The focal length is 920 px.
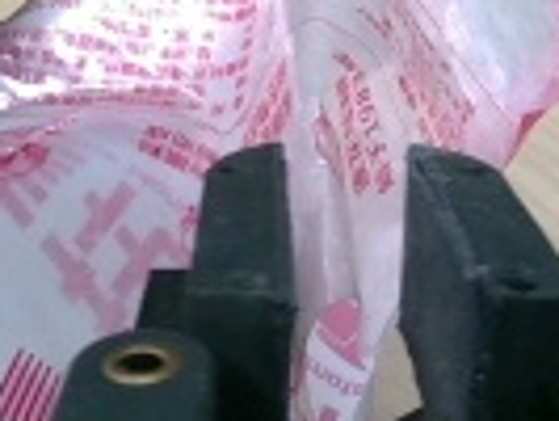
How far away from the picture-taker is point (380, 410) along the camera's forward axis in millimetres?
287

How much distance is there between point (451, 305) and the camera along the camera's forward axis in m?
0.09

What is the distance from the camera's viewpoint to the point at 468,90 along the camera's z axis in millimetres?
186

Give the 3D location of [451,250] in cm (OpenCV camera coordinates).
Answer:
(1.6, 0.4, 8.7)

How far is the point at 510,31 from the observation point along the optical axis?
19.5cm

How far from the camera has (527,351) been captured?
0.08m

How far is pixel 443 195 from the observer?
0.310 feet

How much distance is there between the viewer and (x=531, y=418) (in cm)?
7.9

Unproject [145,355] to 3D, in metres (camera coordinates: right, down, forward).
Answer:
(-0.011, 0.011, 0.073)

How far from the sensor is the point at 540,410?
0.08m

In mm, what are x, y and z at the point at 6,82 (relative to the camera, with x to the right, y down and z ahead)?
(-52, -24, 171)

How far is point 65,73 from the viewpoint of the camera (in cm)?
17.4
